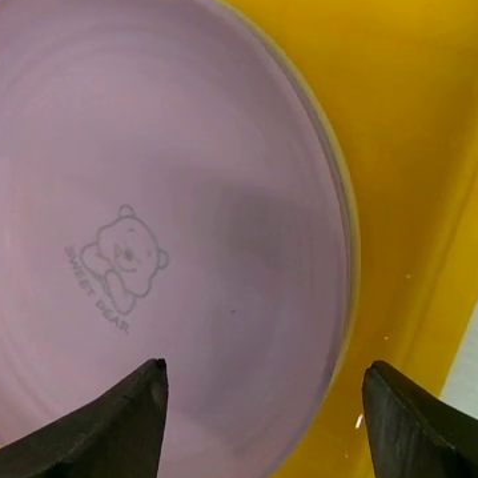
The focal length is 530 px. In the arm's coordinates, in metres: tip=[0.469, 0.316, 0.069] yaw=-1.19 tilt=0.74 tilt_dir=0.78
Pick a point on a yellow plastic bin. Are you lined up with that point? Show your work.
Yellow plastic bin: at (434, 69)
Going straight down, the gripper lands at: (295, 344)
Gap right in the picture: about 0.039 m
Gap up in the picture: about 0.093 m
Picture right, in the arm's axes = (cos(yaw), sin(yaw)) = (cos(-1.19), sin(-1.19)) = (0.372, -0.928)
Picture up, in the arm's axes = (-sin(yaw), cos(yaw)) = (0.928, 0.372)
Move = gap right * picture right + gap up * picture up = 0.039 * (0.372, -0.928) + 0.093 * (0.928, 0.372) = (0.101, -0.002) m
Target = tip + move = (0.469, 0.316) + (0.101, -0.002) = (0.570, 0.314) m
Length of the move = sqrt(0.101^2 + (-0.002)^2) = 0.101 m
Lined up (within 0.02 m)? 0.101 >= 0.02, so no
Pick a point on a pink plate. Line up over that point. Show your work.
Pink plate: at (124, 199)
Going straight down, the gripper lands at: (295, 344)
Gap right in the picture: about -0.075 m
Gap up in the picture: about 0.048 m
Picture right, in the arm's axes = (cos(yaw), sin(yaw)) = (cos(-1.19), sin(-1.19)) = (0.372, -0.928)
Picture up, in the arm's axes = (-sin(yaw), cos(yaw)) = (0.928, 0.372)
Move = gap right * picture right + gap up * picture up = -0.075 * (0.372, -0.928) + 0.048 * (0.928, 0.372) = (0.017, 0.087) m
Target = tip + move = (0.469, 0.316) + (0.017, 0.087) = (0.486, 0.403) m
Length of the move = sqrt(0.017^2 + 0.087^2) = 0.089 m
Lined up to begin with (within 0.02 m)? 0.089 >= 0.02, so no
